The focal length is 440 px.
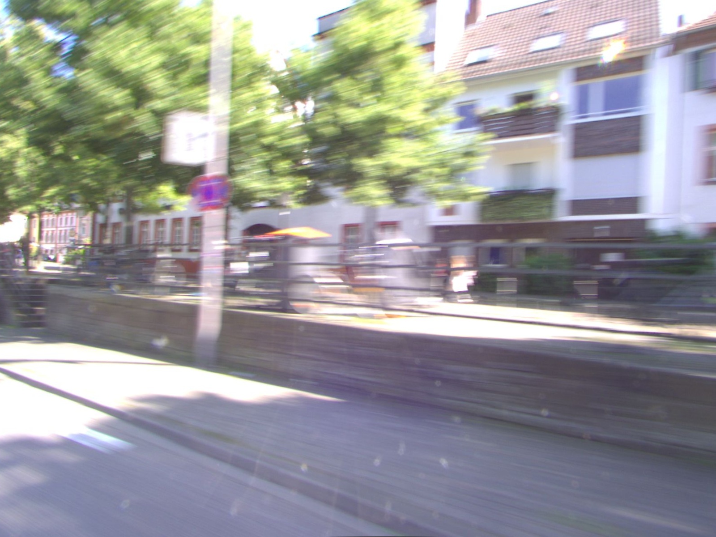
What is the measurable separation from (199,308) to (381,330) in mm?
3688

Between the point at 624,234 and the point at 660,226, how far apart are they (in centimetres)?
117

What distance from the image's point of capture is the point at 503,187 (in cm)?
1841

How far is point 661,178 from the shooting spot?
1520cm

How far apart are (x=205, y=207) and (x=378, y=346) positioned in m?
3.69

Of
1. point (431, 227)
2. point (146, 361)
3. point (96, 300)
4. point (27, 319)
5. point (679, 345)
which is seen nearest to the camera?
point (679, 345)

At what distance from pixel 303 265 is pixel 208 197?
1793 millimetres

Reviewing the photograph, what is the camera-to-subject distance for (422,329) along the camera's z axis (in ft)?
18.5

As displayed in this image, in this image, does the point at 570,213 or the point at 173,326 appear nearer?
the point at 173,326

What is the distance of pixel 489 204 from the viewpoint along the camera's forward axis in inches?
696

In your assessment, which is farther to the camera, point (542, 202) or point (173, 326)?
point (542, 202)

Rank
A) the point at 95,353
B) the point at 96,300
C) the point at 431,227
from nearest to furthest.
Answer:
the point at 95,353 → the point at 96,300 → the point at 431,227

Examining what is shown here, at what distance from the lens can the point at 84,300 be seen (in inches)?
406

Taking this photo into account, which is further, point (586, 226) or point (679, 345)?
point (586, 226)

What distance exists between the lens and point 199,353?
750 cm

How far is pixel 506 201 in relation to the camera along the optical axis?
17.3m

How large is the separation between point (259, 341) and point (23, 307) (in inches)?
401

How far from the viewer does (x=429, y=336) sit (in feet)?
15.9

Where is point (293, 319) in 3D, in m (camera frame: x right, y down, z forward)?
(-0.89, 0.69, 6.18)

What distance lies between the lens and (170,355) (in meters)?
7.85

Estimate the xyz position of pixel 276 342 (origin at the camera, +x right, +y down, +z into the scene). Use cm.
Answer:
(-116, 102, 636)

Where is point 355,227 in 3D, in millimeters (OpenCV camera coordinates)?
(-106, -2073, 23214)

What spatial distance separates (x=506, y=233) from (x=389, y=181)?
765 centimetres
